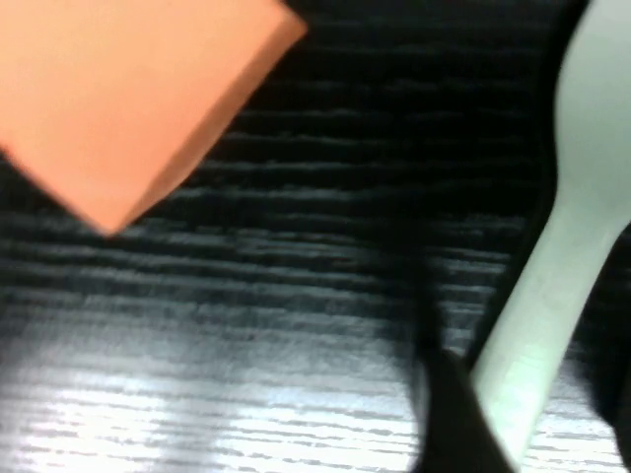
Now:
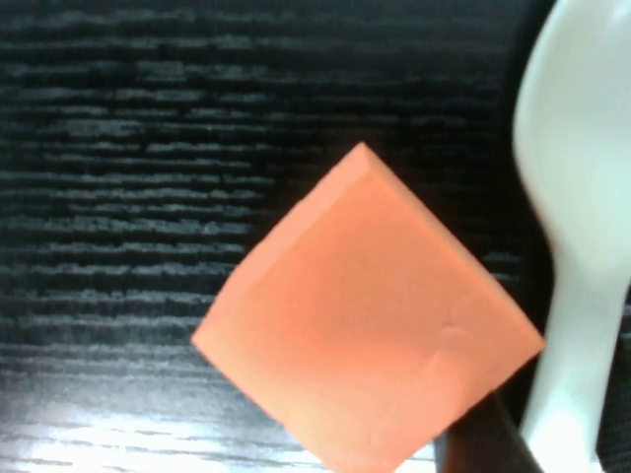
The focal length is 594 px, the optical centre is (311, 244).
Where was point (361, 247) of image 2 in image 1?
out of view
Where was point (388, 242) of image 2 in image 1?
out of view
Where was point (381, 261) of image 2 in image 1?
out of view
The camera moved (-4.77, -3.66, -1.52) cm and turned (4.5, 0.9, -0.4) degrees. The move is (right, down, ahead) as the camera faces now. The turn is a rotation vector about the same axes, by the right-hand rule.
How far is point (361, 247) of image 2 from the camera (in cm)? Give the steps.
Match in image 1: out of view, so can't triangulate
Estimated depth ≈ 9.0 cm
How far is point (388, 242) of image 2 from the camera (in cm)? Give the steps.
Match in image 1: out of view, so can't triangulate
Estimated depth ≈ 9.0 cm
